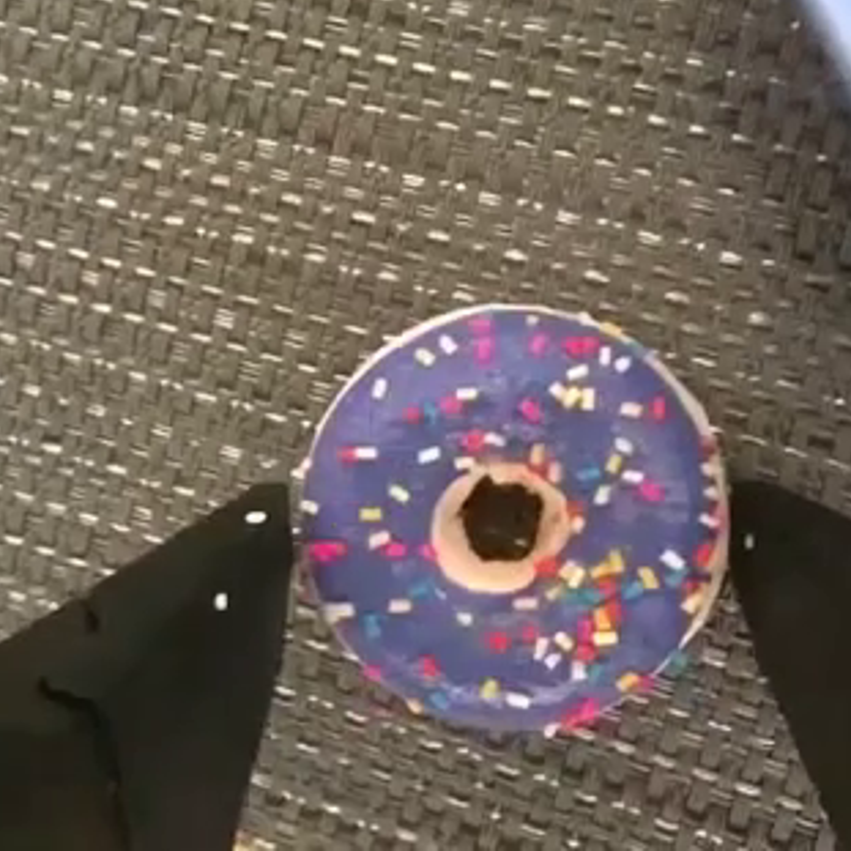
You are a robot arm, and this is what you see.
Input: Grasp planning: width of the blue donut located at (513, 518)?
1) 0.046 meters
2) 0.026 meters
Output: 1
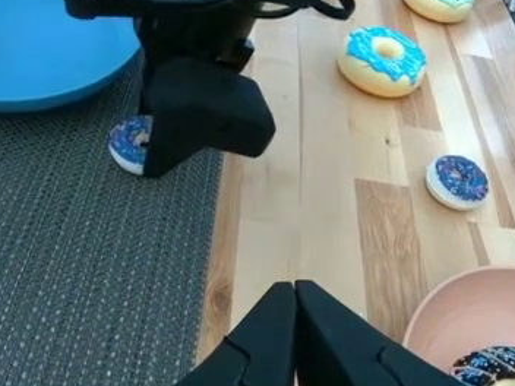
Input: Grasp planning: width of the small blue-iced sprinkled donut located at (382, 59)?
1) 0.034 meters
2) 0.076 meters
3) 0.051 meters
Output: 2
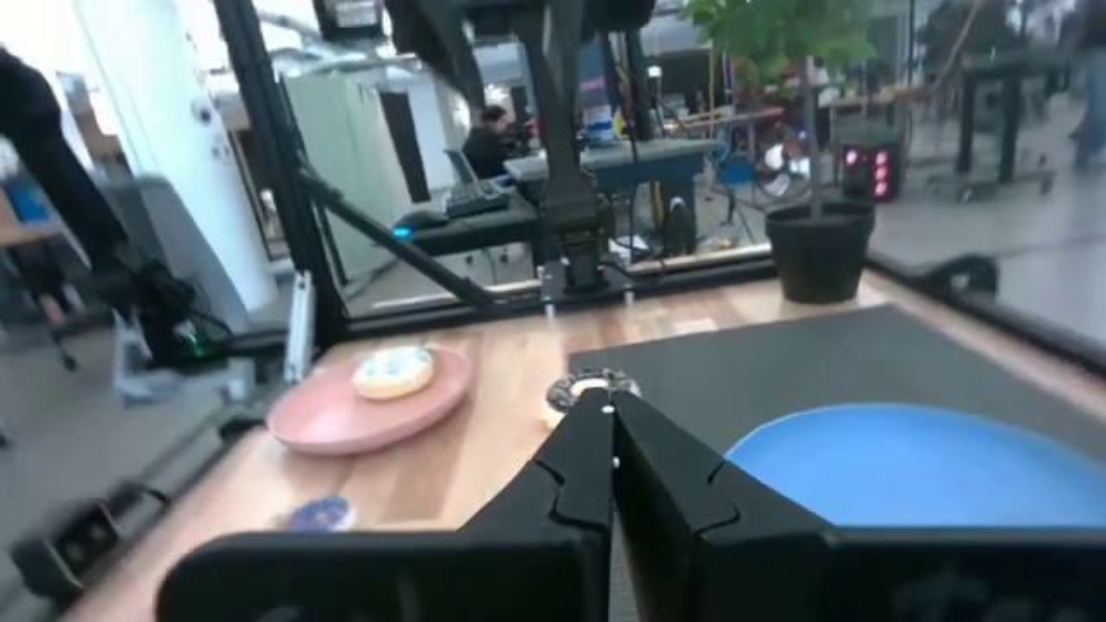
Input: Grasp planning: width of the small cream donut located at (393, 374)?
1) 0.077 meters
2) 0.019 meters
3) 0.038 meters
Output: 1
